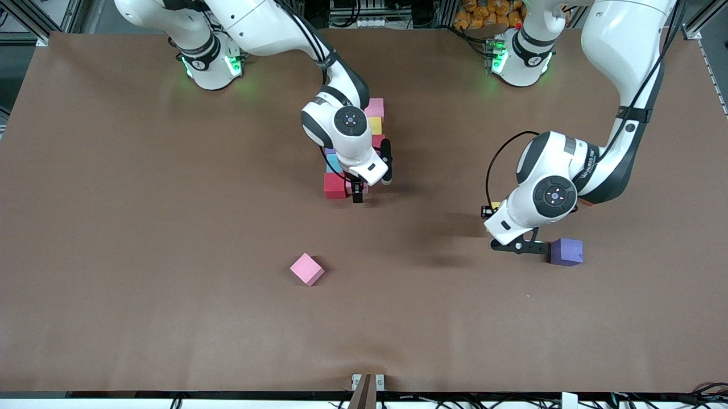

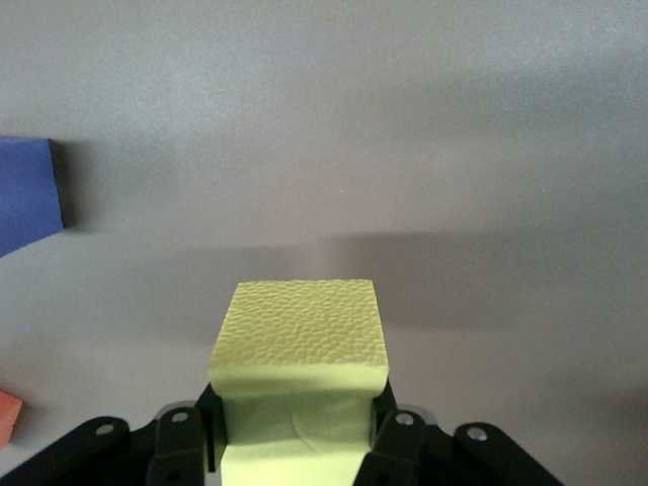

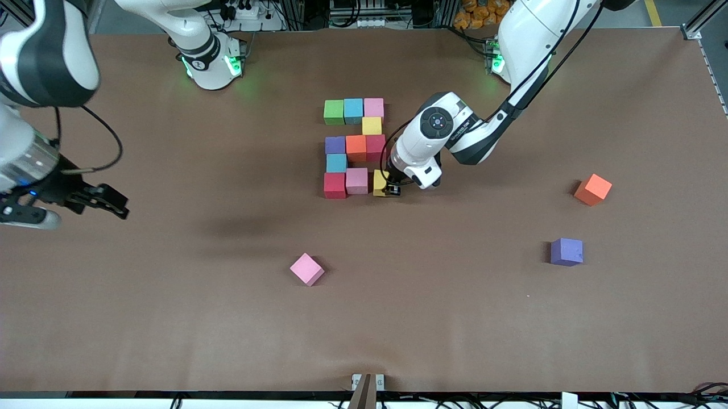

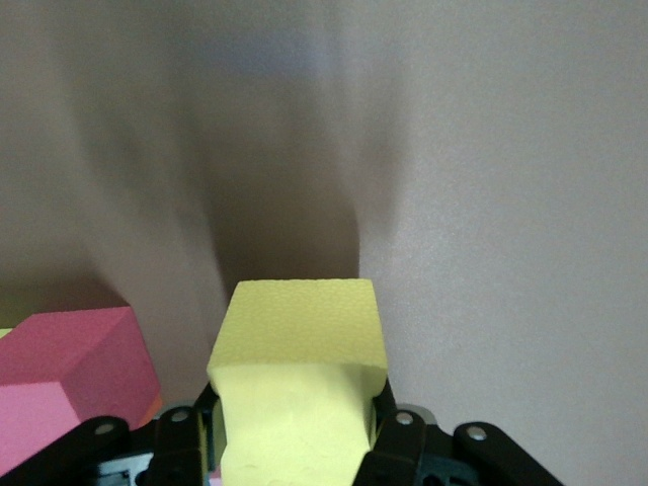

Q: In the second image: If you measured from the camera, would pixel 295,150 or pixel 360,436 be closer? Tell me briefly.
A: Pretty sure it's pixel 360,436.
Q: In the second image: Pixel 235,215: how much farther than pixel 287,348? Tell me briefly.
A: The gap is 12.4 cm.
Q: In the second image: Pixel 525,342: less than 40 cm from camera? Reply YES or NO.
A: YES.
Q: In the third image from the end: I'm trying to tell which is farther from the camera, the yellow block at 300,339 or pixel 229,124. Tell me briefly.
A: Pixel 229,124 is further.
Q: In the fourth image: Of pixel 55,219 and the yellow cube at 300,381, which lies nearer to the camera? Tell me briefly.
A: The yellow cube at 300,381, I think.
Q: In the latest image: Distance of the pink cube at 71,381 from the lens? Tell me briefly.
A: The pink cube at 71,381 sits about 16.8 cm away.
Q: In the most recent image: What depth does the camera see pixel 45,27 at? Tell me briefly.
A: Roughly 15.9 cm.
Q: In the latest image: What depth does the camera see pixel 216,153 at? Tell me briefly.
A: It's about 17.7 cm away.
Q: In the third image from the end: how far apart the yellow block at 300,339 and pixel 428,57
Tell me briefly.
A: Somewhere around 17.1 cm.
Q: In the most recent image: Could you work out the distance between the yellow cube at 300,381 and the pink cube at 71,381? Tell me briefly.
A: They're about 11.1 cm apart.
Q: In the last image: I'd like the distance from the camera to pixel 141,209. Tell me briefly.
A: Estimated at 18.9 cm.
